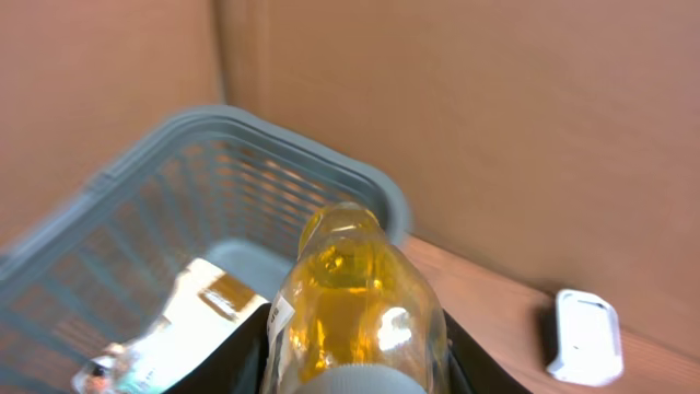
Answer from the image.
Q: i need the depth for point column 260, row 170
[millimetres] A rough figure will do. Tell me briefly.
A: Approximately 456 millimeters.
Q: Point column 184, row 171 from point column 422, row 129, distance? [millimetres] A rough figure will do. Tell me briefly.
A: 342 millimeters
Q: Need depth of point column 529, row 106 from the camera. [millimetres] A rough figure will do. Tell me briefly.
A: Close to 453 millimeters.
Q: Tell me the distance from the viewpoint to point column 118, row 328. [millimetres] A rough figure will do. Tell me briefly.
A: Close to 442 millimeters.
Q: Is point column 184, row 171 nearer the camera than point column 525, row 334, or is it the reverse? Tell me briefly.
A: Should be point column 184, row 171.
Q: How far is point column 260, row 170 away from point column 118, row 328? [millimetres] A rough figure will do. Tell me briefly.
A: Close to 267 millimeters.
